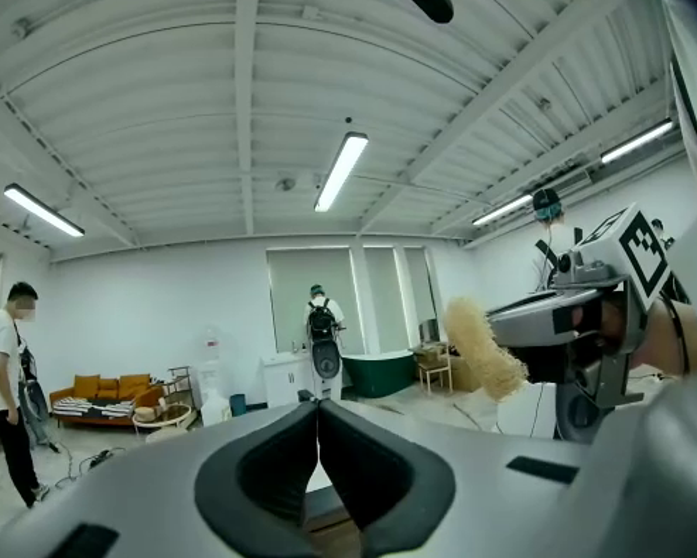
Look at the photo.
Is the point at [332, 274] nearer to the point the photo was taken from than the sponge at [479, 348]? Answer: no
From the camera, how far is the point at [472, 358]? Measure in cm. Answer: The depth is 16.6 cm.
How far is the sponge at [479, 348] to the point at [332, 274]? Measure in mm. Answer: I get 3706 mm.
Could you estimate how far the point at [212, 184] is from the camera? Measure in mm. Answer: Estimated at 1987 mm.
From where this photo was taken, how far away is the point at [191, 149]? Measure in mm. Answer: 1443 mm.
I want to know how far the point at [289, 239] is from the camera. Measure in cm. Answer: Somewhere near 356.3 cm.
